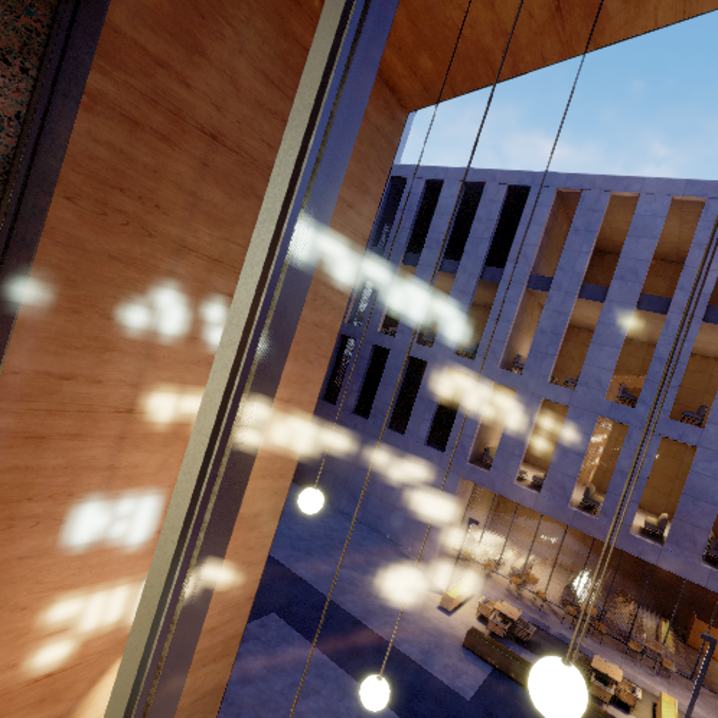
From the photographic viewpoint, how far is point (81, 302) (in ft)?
9.50

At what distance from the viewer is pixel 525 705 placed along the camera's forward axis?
11550 millimetres

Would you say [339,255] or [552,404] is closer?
[339,255]

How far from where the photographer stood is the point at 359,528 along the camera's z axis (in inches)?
776

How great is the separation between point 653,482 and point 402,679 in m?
15.5

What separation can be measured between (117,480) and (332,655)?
1032 centimetres

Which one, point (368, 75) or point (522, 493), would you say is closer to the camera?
point (368, 75)

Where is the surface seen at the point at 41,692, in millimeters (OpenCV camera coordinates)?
(-2270, 2394, 3380)

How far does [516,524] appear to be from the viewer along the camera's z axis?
2332 cm

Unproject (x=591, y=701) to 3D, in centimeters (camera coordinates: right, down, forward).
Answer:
(653, 960, 1251)

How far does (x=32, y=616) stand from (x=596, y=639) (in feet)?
59.9

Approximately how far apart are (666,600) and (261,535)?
73.1 ft

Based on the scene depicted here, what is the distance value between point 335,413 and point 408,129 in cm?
2863

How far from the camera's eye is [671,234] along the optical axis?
18.4m

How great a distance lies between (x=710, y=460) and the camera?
13.9 metres

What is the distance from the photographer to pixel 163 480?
3.70 metres

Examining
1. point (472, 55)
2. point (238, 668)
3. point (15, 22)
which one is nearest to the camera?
point (15, 22)

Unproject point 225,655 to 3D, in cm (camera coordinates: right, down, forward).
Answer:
(-140, 313, 489)

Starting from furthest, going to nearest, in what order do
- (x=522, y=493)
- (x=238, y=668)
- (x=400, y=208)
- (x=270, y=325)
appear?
(x=400, y=208) > (x=522, y=493) > (x=238, y=668) > (x=270, y=325)

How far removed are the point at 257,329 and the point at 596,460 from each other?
24.1m

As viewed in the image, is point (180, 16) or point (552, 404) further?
point (552, 404)

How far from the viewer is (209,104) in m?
3.18

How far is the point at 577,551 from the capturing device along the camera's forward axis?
70.8 ft
